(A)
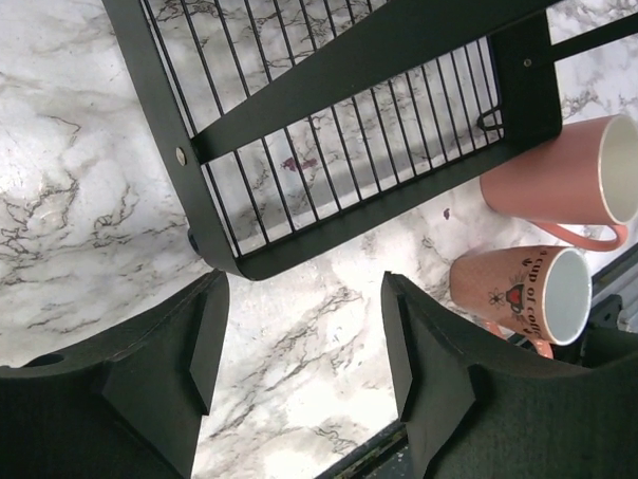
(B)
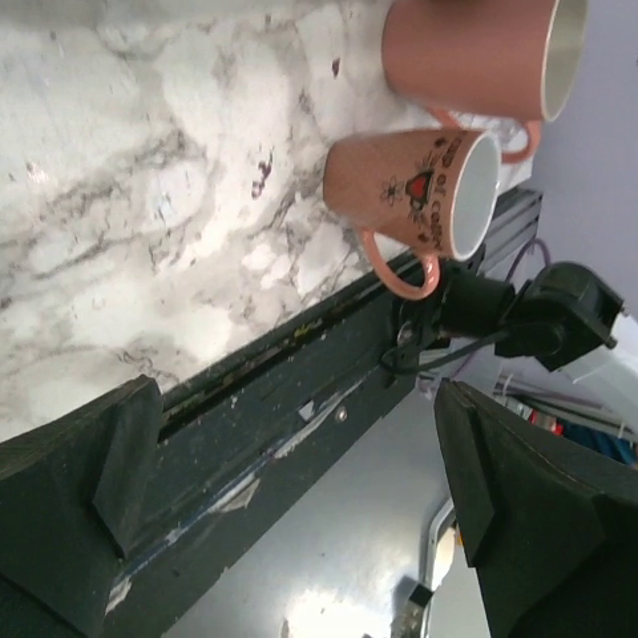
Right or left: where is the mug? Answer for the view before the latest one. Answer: Right.
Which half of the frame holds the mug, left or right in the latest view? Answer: Right.
